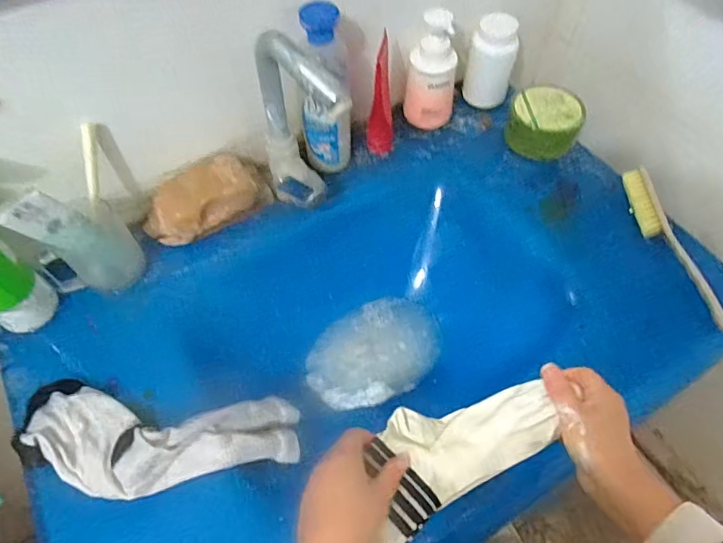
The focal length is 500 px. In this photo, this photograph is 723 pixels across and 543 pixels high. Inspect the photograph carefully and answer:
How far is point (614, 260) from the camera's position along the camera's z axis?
24.17 inches

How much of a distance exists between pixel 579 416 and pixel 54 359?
0.550 metres

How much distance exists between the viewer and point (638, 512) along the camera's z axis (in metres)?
0.386

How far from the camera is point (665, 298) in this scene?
58.0 centimetres

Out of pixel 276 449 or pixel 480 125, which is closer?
pixel 276 449

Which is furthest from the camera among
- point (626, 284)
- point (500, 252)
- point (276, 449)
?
point (500, 252)

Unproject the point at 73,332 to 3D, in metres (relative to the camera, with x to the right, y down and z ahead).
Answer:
(-0.335, 0.071, 0.579)

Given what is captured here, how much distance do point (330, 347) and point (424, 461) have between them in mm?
256

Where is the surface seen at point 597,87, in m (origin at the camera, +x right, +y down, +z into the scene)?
(0.359, -0.279, 0.759)

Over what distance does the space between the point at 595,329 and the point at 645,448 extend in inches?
23.77

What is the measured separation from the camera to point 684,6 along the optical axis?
1.972ft

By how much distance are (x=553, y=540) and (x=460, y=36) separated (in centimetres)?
107.8

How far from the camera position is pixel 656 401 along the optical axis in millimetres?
554

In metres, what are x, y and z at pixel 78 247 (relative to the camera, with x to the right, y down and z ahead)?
(-0.300, -0.025, 0.527)

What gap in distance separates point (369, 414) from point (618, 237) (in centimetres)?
38.5

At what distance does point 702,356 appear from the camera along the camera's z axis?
55.3 centimetres

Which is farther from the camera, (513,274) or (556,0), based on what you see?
(556,0)

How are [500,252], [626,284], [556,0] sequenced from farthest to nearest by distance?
1. [556,0]
2. [500,252]
3. [626,284]

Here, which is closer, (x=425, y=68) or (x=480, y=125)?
(x=425, y=68)

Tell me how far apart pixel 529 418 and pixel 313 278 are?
351 mm

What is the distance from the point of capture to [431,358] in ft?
2.222

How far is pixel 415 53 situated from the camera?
25.61 inches

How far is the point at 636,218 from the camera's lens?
62.2 cm
